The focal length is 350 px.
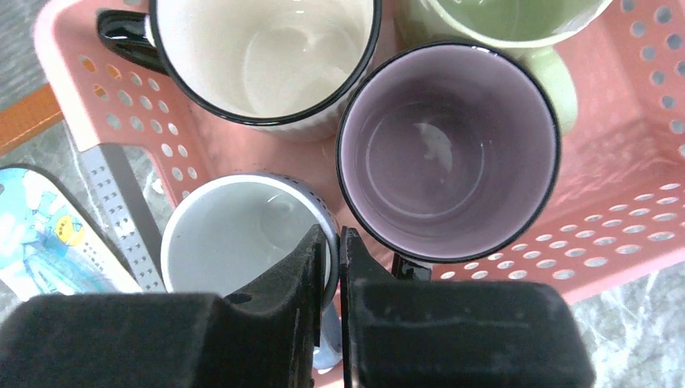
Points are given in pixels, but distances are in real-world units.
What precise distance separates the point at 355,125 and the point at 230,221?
0.244ft

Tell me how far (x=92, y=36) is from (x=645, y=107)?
11.94 inches

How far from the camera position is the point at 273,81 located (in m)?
0.22

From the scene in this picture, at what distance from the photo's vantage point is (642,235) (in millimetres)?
160

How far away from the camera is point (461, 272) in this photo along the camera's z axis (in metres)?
0.20

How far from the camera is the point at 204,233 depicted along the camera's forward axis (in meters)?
0.15

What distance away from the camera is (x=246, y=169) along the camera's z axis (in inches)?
9.12

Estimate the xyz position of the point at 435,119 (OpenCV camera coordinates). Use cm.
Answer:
(5.3, -4.4, 21.3)

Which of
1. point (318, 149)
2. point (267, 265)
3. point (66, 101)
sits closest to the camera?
point (66, 101)

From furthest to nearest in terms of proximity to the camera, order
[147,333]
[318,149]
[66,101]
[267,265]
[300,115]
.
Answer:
[318,149]
[267,265]
[66,101]
[300,115]
[147,333]

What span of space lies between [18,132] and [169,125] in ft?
0.33

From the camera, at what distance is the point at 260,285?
83mm

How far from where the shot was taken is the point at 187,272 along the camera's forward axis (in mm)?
140

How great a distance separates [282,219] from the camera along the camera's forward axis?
0.21 m

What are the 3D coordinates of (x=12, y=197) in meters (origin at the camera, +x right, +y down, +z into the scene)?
(-0.237, 0.004, 0.244)

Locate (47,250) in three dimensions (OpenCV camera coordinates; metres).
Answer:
(-0.213, 0.041, 0.245)

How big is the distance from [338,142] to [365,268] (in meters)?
0.06

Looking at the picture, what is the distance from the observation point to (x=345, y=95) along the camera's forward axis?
0.447 ft

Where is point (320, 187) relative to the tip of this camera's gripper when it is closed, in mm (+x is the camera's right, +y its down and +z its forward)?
(-13, -22, 80)

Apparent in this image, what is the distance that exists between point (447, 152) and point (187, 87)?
0.15 m

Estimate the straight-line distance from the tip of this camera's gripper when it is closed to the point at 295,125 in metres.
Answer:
0.05

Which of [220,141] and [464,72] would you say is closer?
[464,72]

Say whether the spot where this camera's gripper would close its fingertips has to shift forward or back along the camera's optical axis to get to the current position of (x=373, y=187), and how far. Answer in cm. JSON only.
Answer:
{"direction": "forward", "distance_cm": 6.9}

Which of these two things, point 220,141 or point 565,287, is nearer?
point 565,287

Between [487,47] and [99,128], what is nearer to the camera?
[487,47]

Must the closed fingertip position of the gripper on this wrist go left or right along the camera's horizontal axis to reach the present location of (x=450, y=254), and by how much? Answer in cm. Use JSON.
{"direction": "right", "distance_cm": 4.7}

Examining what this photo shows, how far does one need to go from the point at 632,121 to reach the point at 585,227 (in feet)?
0.26
